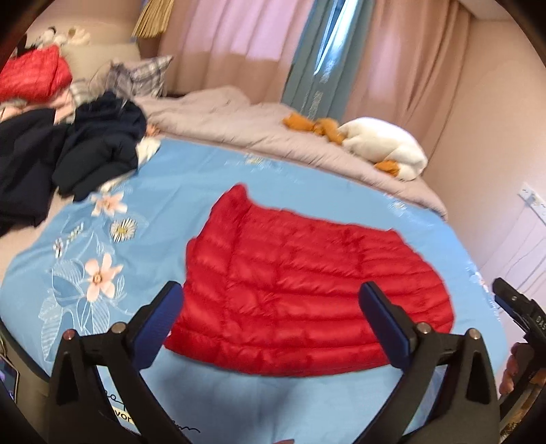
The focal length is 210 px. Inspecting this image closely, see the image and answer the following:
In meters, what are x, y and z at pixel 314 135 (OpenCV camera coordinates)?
(0.201, -0.433, 0.960)

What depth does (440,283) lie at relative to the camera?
0.27m

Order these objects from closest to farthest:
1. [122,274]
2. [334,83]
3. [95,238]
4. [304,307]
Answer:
[304,307], [122,274], [95,238], [334,83]

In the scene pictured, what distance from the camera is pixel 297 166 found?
0.74 metres

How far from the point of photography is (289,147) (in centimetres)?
75.6

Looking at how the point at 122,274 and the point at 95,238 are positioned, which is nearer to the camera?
the point at 122,274

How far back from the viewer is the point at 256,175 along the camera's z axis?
1.984ft

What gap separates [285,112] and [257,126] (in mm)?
493

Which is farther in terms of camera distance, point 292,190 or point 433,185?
point 433,185

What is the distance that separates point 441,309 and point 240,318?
0.31m

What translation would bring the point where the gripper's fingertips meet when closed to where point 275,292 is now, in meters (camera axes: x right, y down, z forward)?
(0.002, 0.044, 0.097)

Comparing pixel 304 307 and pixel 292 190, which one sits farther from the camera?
pixel 292 190

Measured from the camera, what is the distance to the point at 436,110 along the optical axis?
43.17 inches

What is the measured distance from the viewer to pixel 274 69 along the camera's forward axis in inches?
44.90

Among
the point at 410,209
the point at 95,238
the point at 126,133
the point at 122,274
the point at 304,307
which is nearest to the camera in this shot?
the point at 304,307

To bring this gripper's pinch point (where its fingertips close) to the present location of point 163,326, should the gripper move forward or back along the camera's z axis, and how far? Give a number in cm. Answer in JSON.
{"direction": "back", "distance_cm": 4.7}

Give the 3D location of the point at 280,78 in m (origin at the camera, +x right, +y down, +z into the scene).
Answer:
(0.048, -0.974, 1.161)

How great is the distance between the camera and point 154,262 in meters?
0.29

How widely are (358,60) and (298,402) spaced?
163.0 centimetres

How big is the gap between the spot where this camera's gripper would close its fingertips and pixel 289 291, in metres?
0.11

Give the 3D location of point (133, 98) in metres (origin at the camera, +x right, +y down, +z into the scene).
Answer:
(-0.618, -0.548, 0.646)

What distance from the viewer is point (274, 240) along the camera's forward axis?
0.914ft

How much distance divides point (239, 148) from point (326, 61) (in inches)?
39.54

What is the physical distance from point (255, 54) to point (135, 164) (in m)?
1.21

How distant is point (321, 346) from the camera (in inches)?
7.61

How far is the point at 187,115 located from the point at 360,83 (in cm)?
115.3

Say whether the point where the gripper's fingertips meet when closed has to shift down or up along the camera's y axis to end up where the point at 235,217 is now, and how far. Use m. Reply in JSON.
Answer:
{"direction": "up", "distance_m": 0.044}
